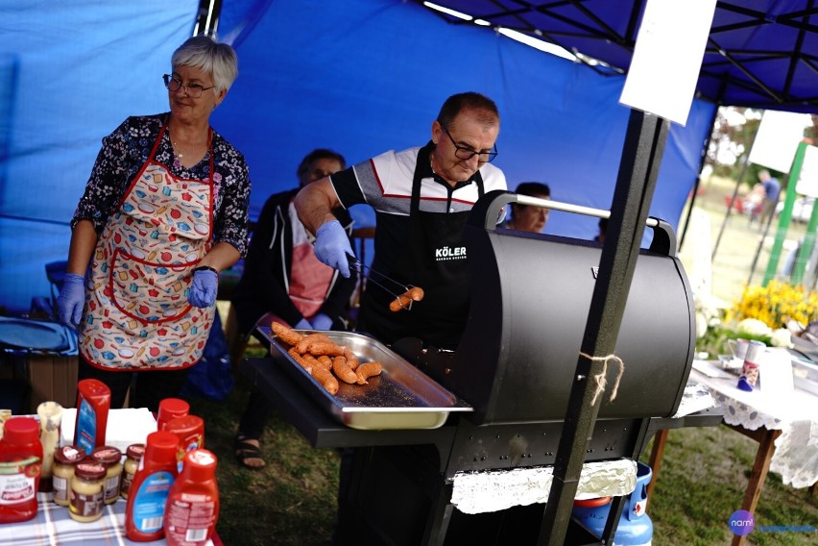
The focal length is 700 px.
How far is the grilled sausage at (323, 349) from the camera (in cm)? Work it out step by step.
Opposite edges: (307, 348), (344, 349)
Real size ≈ 10.0 cm
Apparent size = √((344 − 307)² + (349 − 348)²) = 37 px
Distance = focal length × real size ÷ apparent size = 700 × 10.0 ÷ 37 = 189.2 cm
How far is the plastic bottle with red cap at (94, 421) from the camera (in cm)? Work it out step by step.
Opposite edges: (94, 379), (88, 454)
Real size ≈ 16.6 cm
Apparent size = √((94 − 88)² + (454 − 379)²) = 75 px
Distance = focal length × real size ÷ apparent size = 700 × 16.6 ÷ 75 = 154.9 cm
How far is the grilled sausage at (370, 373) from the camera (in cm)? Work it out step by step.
Opposite edges: (357, 381), (382, 366)
Real size ≈ 7.8 cm
Apparent size = √((382 − 357)² + (381 − 366)²) = 29 px
Distance = focal length × real size ÷ apparent size = 700 × 7.8 ÷ 29 = 188.3 cm
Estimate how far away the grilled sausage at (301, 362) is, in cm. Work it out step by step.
Opposite edges: (288, 350), (312, 373)
Real size ≈ 8.7 cm
Apparent size = √((312 − 288)² + (373 − 350)²) = 33 px
Distance = focal length × real size ÷ apparent size = 700 × 8.7 ÷ 33 = 184.5 cm
